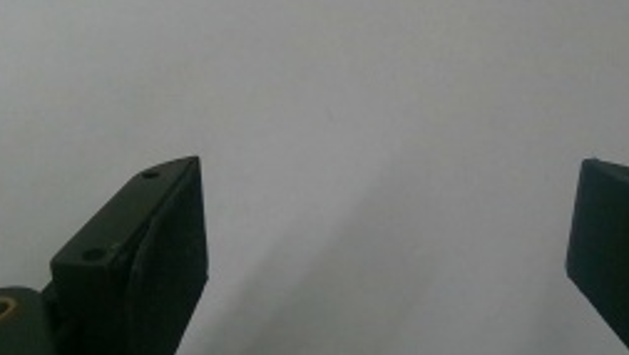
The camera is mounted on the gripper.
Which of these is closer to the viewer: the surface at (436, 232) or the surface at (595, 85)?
The surface at (436, 232)
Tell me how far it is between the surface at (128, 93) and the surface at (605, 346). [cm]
14.8 cm
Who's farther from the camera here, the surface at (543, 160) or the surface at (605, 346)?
The surface at (543, 160)
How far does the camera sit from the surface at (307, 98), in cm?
16.5 cm
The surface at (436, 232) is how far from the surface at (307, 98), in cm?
5.6 cm
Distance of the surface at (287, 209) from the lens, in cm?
14.5 cm
